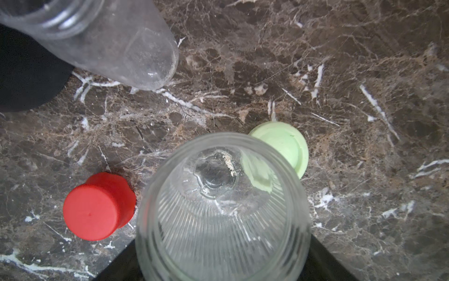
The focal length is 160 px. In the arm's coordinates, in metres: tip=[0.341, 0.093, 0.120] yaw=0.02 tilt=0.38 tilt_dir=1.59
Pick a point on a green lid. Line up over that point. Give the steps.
Green lid: pixel (284, 143)
Spot straight below the gripper: (224, 173)
Gap right in the picture: about 0.074 m
Gap up in the picture: about 0.039 m
Picture right, in the arm's axes = (cos(yaw), sin(yaw)) = (cos(0.02), sin(0.02)) = (1.000, 0.020)
Picture up, in the arm's axes = (-sin(yaw), cos(yaw)) = (-0.020, 1.000)
Move = gap right * picture right + gap up * picture up = 0.074 * (1.000, 0.020) + 0.039 * (-0.020, 1.000) = (0.073, 0.040) m
Target = tip + move = (0.341, 0.093) + (0.073, 0.040) = (0.414, 0.133) m
Distance to move = sqrt(0.073^2 + 0.040^2) = 0.083 m
Lined up before the move (within 0.02 m)? 0.083 >= 0.02, so no
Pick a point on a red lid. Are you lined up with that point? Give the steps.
Red lid: pixel (95, 206)
Spot straight below the gripper: (224, 173)
Gap right in the picture: about -0.147 m
Gap up in the picture: about -0.028 m
Picture right, in the arm's axes = (cos(yaw), sin(yaw)) = (cos(0.02), sin(0.02)) = (1.000, 0.020)
Picture up, in the arm's axes = (-sin(yaw), cos(yaw)) = (-0.020, 1.000)
Move = gap right * picture right + gap up * picture up = -0.147 * (1.000, 0.020) + (-0.028) * (-0.020, 1.000) = (-0.146, -0.031) m
Target = tip + move = (0.341, 0.093) + (-0.146, -0.031) = (0.195, 0.062) m
Distance to move = sqrt((-0.146)^2 + (-0.031)^2) = 0.149 m
Lined up (within 0.02 m)? 0.149 >= 0.02, so no
